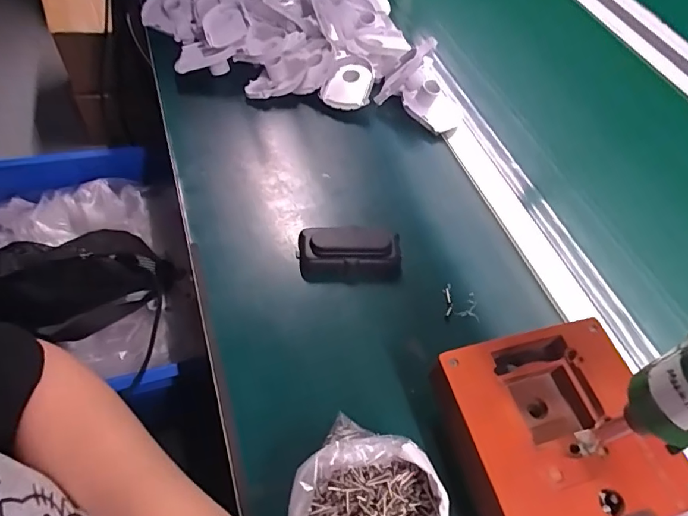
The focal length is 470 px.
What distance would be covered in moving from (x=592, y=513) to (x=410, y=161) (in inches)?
16.32

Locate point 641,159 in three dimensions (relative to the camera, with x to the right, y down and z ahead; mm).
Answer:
(912, -304, 1447)

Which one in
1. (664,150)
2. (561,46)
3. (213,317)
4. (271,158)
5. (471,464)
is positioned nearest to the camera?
(471,464)

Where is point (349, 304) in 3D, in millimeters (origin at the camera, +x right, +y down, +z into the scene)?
(5, 48, 485)

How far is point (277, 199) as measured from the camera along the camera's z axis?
547mm

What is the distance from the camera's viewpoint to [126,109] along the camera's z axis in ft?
4.413

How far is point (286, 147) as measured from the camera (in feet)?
1.961

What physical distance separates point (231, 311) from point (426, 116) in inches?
14.18

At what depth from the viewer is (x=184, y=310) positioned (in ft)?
2.144

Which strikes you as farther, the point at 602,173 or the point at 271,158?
the point at 602,173

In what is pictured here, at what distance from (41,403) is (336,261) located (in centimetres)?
27.2

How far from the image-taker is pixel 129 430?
0.321 meters

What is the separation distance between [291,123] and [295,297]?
26.3cm

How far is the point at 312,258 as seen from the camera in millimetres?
484

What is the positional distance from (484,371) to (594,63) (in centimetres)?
123.7

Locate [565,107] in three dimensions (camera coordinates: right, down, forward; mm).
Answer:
(664, -451, 1416)

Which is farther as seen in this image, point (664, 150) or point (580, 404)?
point (664, 150)

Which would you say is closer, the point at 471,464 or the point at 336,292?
the point at 471,464

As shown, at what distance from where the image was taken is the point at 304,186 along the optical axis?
1.850 ft

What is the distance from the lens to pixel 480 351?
37.8 centimetres

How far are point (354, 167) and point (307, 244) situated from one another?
0.147m

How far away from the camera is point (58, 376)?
334mm

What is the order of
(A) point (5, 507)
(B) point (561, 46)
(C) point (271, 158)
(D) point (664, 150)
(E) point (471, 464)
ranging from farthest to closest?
1. (D) point (664, 150)
2. (B) point (561, 46)
3. (C) point (271, 158)
4. (E) point (471, 464)
5. (A) point (5, 507)
